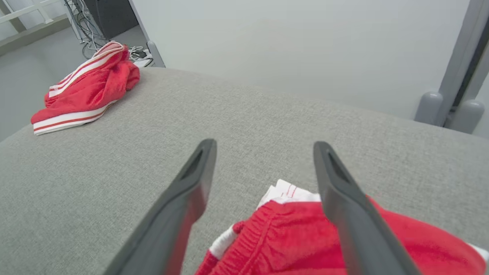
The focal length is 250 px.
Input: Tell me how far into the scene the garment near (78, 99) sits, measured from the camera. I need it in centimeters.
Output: 34.9 centimeters.
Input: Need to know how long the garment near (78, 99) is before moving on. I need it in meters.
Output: 0.182 meters.
